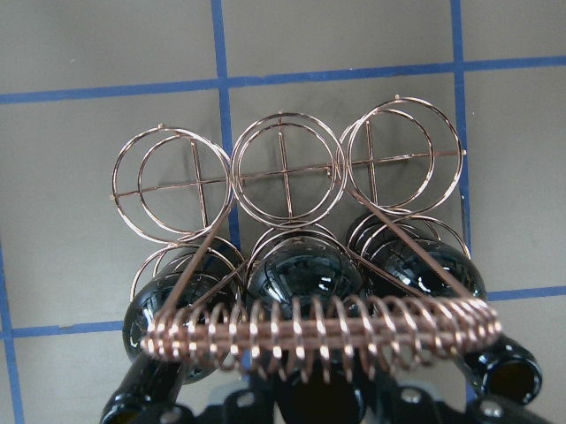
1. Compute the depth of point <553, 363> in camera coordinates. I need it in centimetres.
43.6 cm
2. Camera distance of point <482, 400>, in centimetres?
10.6 cm
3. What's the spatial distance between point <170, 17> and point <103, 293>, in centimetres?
28.5 cm
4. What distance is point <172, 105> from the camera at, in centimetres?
40.5 cm
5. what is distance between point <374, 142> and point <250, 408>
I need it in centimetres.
34.2 cm
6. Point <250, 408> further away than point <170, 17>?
Nope
